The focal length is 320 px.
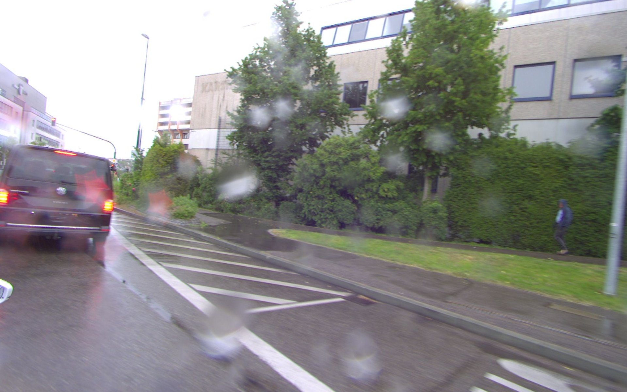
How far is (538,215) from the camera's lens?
11.8 metres

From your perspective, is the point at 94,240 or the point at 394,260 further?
the point at 394,260

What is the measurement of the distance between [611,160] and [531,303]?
8.17 m

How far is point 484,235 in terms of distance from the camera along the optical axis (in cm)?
1266

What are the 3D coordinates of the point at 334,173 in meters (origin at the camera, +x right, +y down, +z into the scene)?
(0.93, -1.45, 15.40)

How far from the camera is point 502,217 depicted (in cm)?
1233

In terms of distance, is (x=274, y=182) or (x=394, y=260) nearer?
(x=394, y=260)

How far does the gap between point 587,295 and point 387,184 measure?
351 inches

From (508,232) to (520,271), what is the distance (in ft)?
13.9

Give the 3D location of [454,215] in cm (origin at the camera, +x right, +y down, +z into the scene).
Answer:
(581, 44, 1339)

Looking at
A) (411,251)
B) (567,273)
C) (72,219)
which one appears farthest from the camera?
(411,251)

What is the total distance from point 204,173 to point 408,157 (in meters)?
14.8

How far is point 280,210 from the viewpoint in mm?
17814

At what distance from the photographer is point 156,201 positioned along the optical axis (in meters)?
13.9

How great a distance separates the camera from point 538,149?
1225 cm

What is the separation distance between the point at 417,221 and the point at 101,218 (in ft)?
38.1

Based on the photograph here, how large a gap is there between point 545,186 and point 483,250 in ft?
11.6

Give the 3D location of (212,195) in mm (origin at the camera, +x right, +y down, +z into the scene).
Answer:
(-7140, -634, 22525)

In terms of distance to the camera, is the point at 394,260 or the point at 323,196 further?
the point at 323,196

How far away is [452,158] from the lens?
1354 centimetres

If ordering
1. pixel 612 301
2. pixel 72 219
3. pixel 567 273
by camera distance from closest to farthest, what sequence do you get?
pixel 72 219, pixel 612 301, pixel 567 273

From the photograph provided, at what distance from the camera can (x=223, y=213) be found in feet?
66.3

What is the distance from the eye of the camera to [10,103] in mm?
77055
